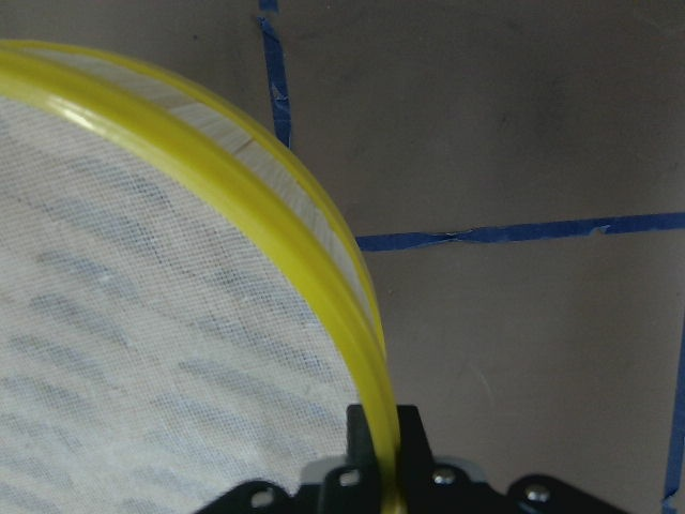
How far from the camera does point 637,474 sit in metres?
0.34

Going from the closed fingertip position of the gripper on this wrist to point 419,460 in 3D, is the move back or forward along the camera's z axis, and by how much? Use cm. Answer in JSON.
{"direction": "back", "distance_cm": 3.7}

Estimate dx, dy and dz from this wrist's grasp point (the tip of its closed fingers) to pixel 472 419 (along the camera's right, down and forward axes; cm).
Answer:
(7.3, 5.0, 16.9)

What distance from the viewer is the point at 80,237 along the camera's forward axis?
13.9 centimetres

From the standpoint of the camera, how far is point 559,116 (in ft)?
0.90

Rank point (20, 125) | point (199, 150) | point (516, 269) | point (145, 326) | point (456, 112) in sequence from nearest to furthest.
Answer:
point (199, 150) → point (20, 125) → point (145, 326) → point (456, 112) → point (516, 269)

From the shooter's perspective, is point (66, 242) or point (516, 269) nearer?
point (66, 242)

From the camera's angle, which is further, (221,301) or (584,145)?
(584,145)

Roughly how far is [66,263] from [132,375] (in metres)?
0.04

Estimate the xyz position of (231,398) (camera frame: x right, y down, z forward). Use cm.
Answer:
(-3.5, 4.4, 15.5)

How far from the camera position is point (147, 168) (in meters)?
0.13

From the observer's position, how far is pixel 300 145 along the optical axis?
28.7 centimetres

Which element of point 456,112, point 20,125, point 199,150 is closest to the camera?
point 199,150

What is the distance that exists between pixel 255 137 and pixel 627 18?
0.757 feet

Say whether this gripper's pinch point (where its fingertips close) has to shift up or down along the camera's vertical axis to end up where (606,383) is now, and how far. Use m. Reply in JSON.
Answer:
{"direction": "down", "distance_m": 0.023}

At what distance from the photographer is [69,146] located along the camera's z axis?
0.13 meters

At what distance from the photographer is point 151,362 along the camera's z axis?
6.02 inches

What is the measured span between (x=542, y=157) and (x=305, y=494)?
232 millimetres

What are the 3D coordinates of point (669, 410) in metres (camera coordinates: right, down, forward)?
(0.210, 0.099, 0.320)

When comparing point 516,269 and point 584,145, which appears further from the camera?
point 516,269

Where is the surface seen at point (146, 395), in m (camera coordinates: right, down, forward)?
(-0.063, 0.044, 0.157)

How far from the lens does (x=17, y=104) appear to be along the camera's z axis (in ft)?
0.41

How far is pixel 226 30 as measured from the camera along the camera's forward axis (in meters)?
0.27

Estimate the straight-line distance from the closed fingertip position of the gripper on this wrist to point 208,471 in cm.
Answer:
5.9

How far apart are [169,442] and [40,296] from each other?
6.1cm

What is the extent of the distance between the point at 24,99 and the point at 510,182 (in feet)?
0.80

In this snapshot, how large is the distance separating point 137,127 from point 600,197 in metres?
0.26
